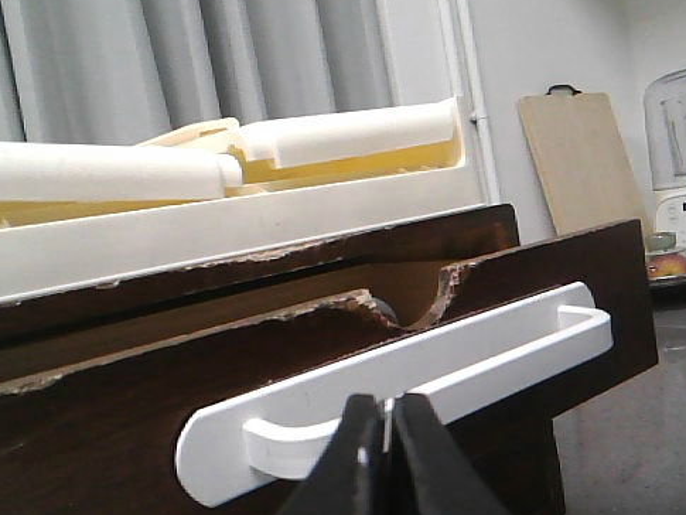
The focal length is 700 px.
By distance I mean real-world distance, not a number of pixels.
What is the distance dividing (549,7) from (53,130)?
3.180 feet

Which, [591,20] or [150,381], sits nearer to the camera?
[150,381]

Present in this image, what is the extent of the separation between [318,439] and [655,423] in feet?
1.543

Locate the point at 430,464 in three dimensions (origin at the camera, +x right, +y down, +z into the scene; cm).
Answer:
(1.1, 2.6, 8.8)

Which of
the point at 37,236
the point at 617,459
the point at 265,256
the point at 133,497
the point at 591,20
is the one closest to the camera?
the point at 133,497

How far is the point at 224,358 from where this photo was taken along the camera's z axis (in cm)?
21.9

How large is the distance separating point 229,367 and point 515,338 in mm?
127

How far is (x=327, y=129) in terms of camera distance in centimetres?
37.3

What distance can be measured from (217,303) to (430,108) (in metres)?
0.190

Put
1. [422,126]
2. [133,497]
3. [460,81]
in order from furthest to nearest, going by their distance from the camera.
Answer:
[460,81] > [422,126] > [133,497]

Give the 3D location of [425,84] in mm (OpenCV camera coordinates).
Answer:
(135, -285, 1135)

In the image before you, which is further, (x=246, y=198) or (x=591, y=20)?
(x=591, y=20)

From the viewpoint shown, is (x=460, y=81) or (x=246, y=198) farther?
(x=460, y=81)

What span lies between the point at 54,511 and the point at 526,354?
157 mm

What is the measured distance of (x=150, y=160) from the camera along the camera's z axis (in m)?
0.318

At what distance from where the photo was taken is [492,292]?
0.292 metres

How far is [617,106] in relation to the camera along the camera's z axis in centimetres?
145.5

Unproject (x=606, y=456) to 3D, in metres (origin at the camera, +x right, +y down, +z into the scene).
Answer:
(0.202, 0.152, 0.530)

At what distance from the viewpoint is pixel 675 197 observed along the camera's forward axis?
1.194 meters

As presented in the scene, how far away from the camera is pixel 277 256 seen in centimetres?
33.5

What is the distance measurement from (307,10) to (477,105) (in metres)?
0.349

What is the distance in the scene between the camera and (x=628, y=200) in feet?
4.444

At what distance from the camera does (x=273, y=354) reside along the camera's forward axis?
229mm
